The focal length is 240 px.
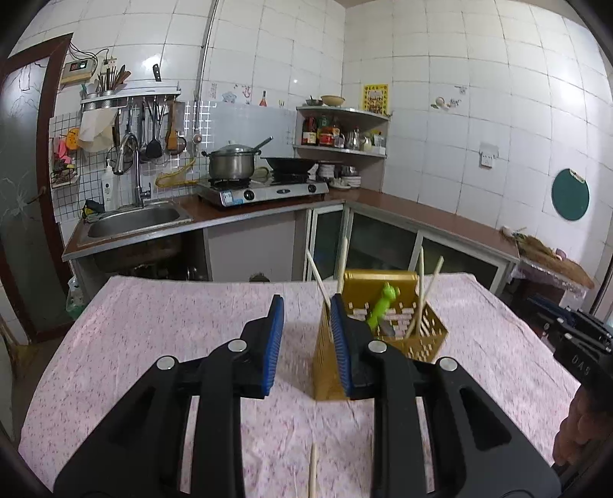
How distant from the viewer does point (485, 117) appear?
109.2 cm

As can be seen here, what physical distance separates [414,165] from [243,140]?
4.155 ft

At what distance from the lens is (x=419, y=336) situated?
0.23m

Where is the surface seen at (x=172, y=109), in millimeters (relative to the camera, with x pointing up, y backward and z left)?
(757, -1003, 742)

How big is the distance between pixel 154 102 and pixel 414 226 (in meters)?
1.56

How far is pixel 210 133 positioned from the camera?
4.156ft

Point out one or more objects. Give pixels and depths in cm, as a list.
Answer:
- green handle [381, 308]: 27.8 cm
- cloth-covered table [153, 326]: 34.5 cm
- pot [232, 165]: 107.7 cm
- sink [134, 220]: 84.0 cm
- yellow perforated utensil holder [425, 343]: 23.6 cm

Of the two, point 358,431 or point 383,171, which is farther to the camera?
point 383,171

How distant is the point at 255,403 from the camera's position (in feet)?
0.84

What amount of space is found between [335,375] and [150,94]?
1386 millimetres

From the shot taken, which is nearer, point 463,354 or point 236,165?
point 463,354

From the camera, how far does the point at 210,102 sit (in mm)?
1182

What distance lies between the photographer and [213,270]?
1016mm

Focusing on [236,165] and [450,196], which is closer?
[236,165]

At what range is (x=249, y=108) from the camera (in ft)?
4.55

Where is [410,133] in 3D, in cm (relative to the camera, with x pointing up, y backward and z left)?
(86.0, -155.7, -79.9)

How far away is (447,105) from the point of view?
126.7 centimetres

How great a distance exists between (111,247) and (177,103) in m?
0.90
